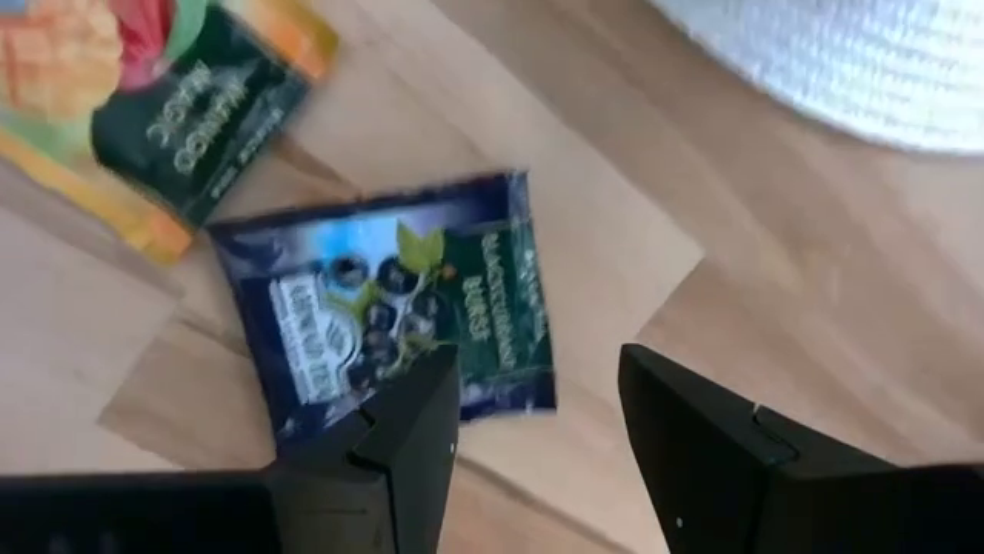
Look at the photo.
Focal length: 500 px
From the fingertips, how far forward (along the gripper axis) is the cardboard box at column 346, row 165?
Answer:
I can't tell, because I don't see any cardboard box.
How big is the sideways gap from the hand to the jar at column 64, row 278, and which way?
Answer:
I don't see a jar.
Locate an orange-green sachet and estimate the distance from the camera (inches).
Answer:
column 168, row 106, 4.3 in
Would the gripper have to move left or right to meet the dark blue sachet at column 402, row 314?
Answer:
The lateral correction needed for the dark blue sachet at column 402, row 314 is to the left.
